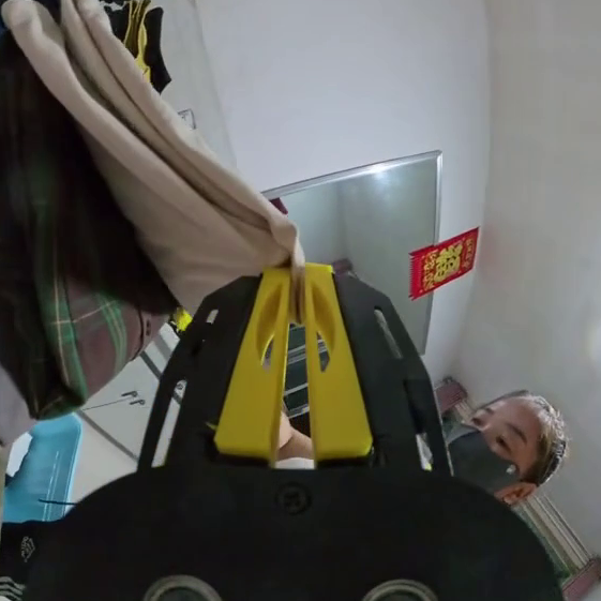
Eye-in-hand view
The 3D distance between the surface at x=336, y=507 and the surface at x=208, y=477 comes to 1.0 inches.
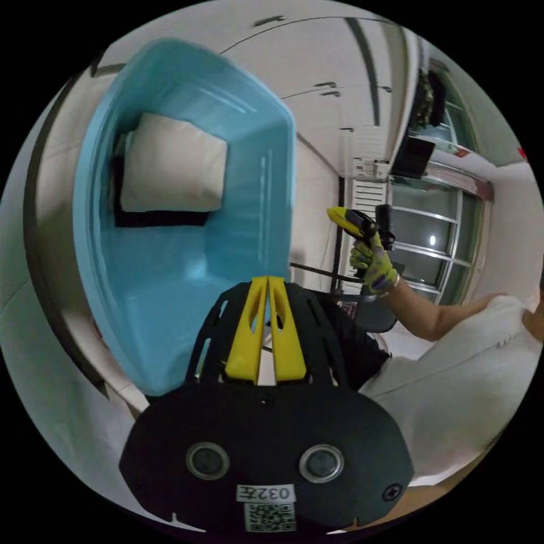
The 3D distance between the surface at x=331, y=194 and the surface at x=184, y=237 comes to 87.5 inches.
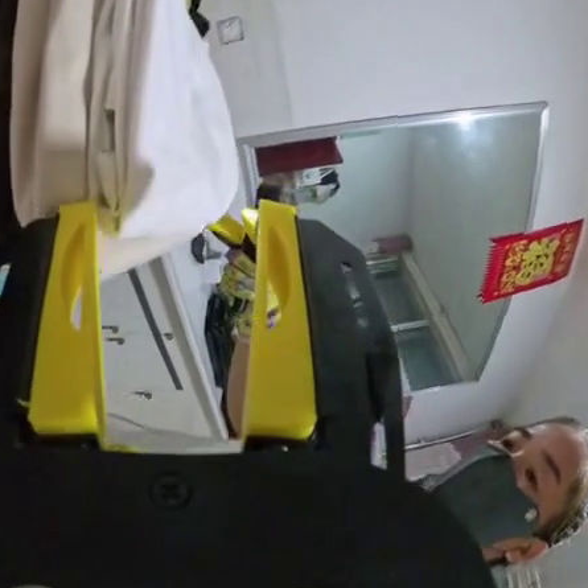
The 3D distance between the surface at x=78, y=412 and the surface at x=87, y=463 comes to 0.6 inches.
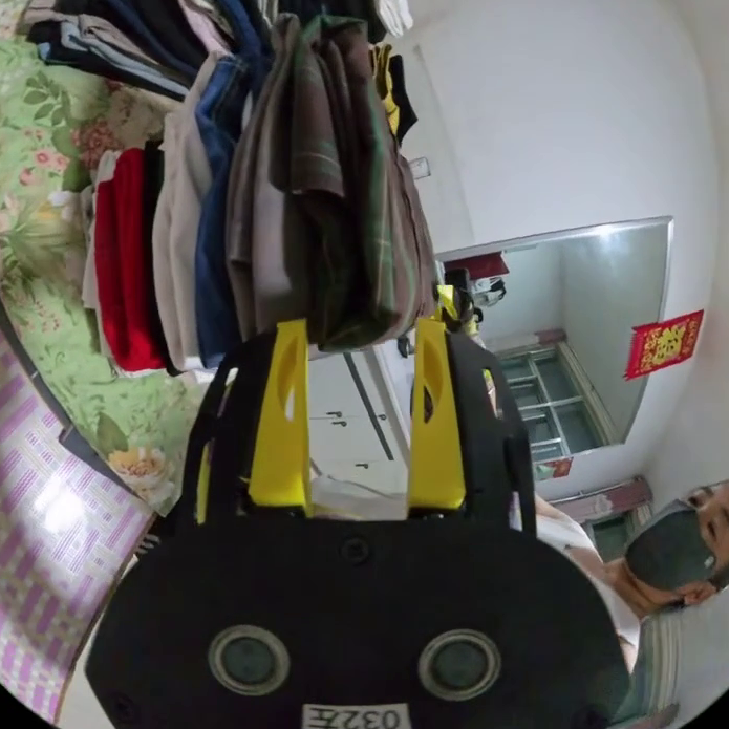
The 3D distance between the surface at x=355, y=341 and the surface at x=179, y=241 comes to 5.8 inches.
